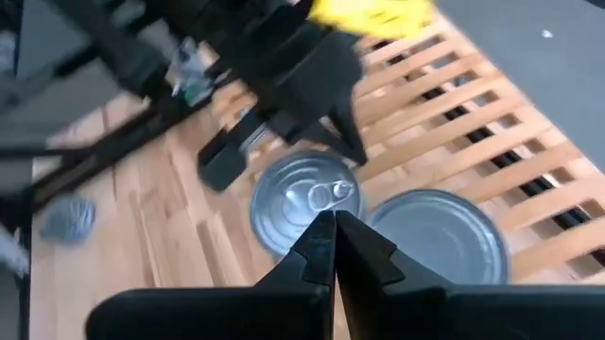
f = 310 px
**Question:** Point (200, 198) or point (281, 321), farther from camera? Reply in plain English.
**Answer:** Checking point (200, 198) against point (281, 321), the farther from the camera turns out to be point (200, 198).

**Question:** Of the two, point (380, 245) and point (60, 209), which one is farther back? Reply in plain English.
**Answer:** As for point (380, 245) and point (60, 209), the farther away is point (60, 209).

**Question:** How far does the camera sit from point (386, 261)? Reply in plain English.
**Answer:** Point (386, 261) lies at roughly 7 cm from the camera.

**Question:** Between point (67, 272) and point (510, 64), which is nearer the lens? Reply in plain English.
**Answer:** Of point (510, 64) and point (67, 272), the lower depth value goes to point (67, 272).

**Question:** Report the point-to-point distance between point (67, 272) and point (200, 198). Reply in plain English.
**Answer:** The estimated distance from point (200, 198) to point (67, 272) is 27 cm.

